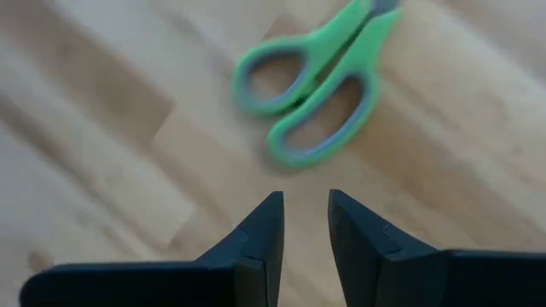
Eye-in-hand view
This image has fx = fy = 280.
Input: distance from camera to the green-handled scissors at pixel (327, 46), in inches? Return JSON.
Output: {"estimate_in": 5.9}
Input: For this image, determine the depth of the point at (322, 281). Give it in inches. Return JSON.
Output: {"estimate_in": 6.8}
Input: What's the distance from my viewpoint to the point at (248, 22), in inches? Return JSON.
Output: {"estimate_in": 6.5}
